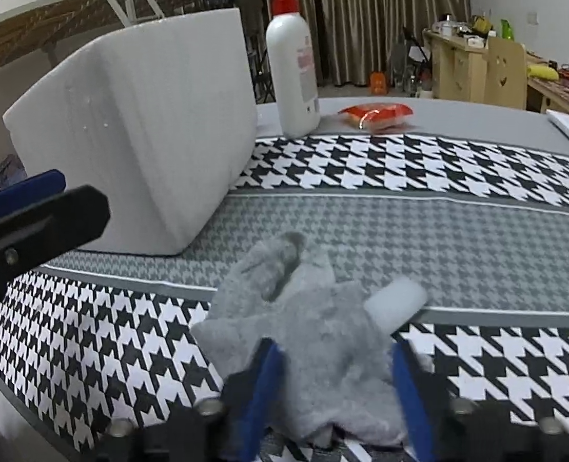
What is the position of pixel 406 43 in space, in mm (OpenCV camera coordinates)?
(1110, -1915, 2562)

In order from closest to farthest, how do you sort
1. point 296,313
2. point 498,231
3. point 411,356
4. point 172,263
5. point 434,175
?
point 411,356 < point 296,313 < point 498,231 < point 172,263 < point 434,175

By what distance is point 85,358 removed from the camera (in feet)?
0.544

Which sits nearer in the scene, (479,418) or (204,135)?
(479,418)

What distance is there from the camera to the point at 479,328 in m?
0.130

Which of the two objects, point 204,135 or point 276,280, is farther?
point 204,135

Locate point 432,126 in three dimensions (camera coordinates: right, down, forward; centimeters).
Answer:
(17.2, -13.1, 33.5)

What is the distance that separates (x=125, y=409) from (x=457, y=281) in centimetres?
19.9

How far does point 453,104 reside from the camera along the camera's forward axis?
0.399 metres

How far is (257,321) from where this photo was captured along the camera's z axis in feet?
0.424

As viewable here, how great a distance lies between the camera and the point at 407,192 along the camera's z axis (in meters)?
0.232

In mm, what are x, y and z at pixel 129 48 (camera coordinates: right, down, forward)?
(-95, -107, 146)

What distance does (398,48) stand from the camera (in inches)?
105.57

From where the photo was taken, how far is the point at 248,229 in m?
0.231

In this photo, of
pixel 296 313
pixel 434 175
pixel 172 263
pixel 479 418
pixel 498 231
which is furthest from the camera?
pixel 434 175

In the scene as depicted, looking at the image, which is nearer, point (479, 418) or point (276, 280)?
point (479, 418)

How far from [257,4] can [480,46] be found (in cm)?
274.6

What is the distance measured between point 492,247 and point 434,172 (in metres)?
0.100

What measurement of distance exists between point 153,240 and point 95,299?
0.224 ft

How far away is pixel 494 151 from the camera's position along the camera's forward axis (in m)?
0.270

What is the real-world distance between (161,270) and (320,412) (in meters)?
0.159

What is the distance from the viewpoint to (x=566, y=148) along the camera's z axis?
0.870 feet

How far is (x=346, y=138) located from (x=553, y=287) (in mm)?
256
